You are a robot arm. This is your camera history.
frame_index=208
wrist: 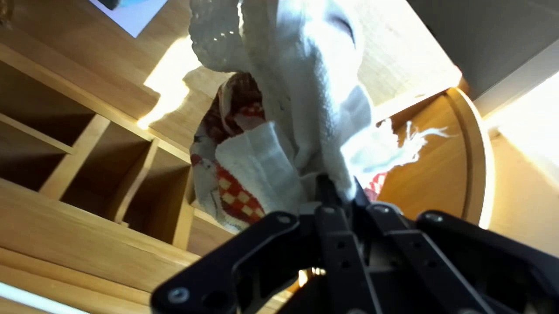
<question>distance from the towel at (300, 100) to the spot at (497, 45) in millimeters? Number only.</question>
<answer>653</answer>
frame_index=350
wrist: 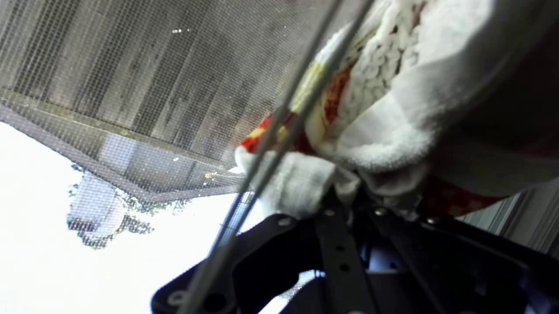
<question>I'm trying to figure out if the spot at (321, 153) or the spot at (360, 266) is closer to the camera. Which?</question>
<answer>spot at (360, 266)</answer>
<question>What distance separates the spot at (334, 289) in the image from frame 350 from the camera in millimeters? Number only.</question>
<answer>78</answer>
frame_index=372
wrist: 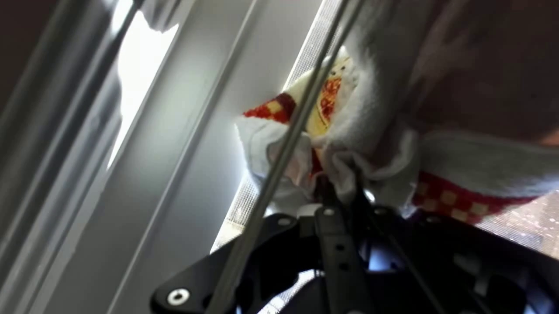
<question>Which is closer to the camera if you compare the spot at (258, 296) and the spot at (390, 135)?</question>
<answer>spot at (258, 296)</answer>
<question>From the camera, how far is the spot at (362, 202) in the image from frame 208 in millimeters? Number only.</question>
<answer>140</answer>
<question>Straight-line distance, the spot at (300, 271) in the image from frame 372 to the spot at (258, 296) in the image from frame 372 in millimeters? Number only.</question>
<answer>24</answer>
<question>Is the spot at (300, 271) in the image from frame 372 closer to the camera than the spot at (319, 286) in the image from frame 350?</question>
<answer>Nope.</answer>
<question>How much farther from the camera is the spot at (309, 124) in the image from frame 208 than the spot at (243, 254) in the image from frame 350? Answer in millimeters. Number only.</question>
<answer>57</answer>
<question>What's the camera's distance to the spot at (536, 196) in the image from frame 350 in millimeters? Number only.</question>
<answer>527</answer>
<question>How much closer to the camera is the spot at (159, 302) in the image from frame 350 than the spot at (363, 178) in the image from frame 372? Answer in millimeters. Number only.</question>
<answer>71</answer>
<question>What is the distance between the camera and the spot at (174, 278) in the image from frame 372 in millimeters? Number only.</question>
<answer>91</answer>
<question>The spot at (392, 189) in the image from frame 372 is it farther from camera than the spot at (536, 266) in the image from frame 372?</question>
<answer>Yep.</answer>
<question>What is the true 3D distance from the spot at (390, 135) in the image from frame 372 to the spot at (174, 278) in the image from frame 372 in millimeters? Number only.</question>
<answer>112</answer>
